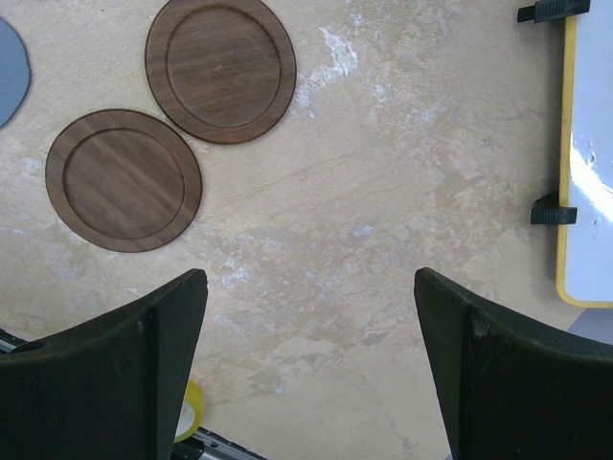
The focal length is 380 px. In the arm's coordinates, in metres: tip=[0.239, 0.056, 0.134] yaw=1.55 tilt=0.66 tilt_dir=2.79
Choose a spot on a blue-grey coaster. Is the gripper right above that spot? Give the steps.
Blue-grey coaster: pixel (15, 76)
Going straight down, the gripper lands at: (268, 210)
Error right in the image ~ -0.139 m
Error up in the image ~ 0.085 m
Image right, in the arm's axes = (cos(yaw), sin(yaw)) = (cos(1.55), sin(1.55)) = (0.021, 1.000)
Image up, in the arm's axes = (-sin(yaw), cos(yaw)) = (-1.000, 0.021)
Move = error right * image right + error up * image up = -0.139 * (0.021, 1.000) + 0.085 * (-1.000, 0.021) = (-0.088, -0.137) m
Goal = tip + move = (0.239, 0.056) + (-0.088, -0.137) = (0.151, -0.081) m
Length of the move = sqrt((-0.088)**2 + (-0.137)**2) = 0.163 m
Lined up (within 0.02 m)? 0.163 >= 0.02, so no
